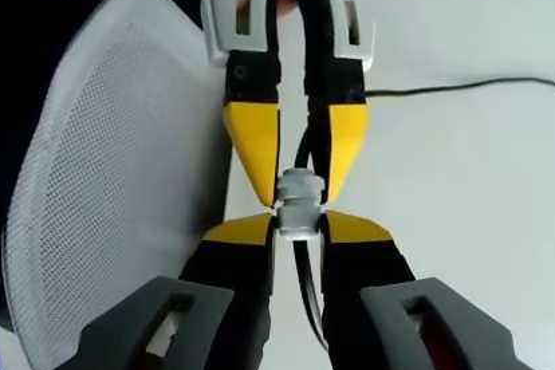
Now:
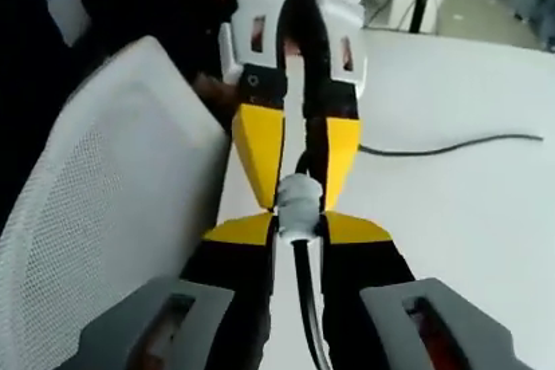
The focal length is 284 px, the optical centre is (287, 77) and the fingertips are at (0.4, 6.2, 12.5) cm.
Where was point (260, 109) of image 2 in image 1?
[251, 105]
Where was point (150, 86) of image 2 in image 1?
[146, 27]
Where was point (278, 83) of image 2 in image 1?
[270, 70]
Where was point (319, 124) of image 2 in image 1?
[321, 110]
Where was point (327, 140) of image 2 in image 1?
[330, 129]
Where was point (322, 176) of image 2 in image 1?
[324, 169]
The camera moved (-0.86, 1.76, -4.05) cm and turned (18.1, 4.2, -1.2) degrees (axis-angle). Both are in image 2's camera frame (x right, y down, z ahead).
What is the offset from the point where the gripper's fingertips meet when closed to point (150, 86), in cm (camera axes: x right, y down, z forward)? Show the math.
In image 1: (146, 27)
Lens distortion: noticeable, but triangulation still works here
With the camera's turn undone = (146, 27) rotated by (-18.1, -4.2, 1.2) degrees = (120, 114)
Shift in x = 120 - 150 = -30 px
Pixels from centre = 120 - 287 = -167 px
Depth = (focal length · move right - pixels from centre · move ahead) / shift = (284 · (-0.86) - (-167) · (-4.05)) / (-30) = (-244.24 - 676.35) / (-30) = -920.59 / (-30) = 30.7 cm
Right of the camera ≈ -16.1 cm
Down from the camera ≈ 1.1 cm
From the fingertips = (right, down, depth) - fingertips = (-16.1, 1.1, 30.7) - (0.4, 6.2, 12.5) = (-16.5, -5.1, 18.2) cm
Between the fingers? no
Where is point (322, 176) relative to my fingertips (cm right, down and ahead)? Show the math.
In image 1: (324, 169)
Lens distortion: small
With the camera's turn undone = (324, 169) rotated by (-18.1, -4.2, 1.2) degrees = (304, 283)
Shift in y = 283 - 176 = 107 px
Pixels from centre = 283 - 77 = 206 px
Depth = (focal length · move down - pixels from centre · move ahead) / shift = (284 · 1.76 - 206 · (-4.05)) / 107 = (499.84 - (-834.3)) / 107 = 1334.14 / 107 = 12.5 cm
Right of the camera ≈ 1.6 cm
Down from the camera ≈ 4.5 cm
From the fingertips = (right, down, depth) - fingertips = (1.6, 4.5, 12.5) - (0.4, 6.2, 12.5) = (1.2, -1.7, 0.0) cm
Between the fingers? maybe
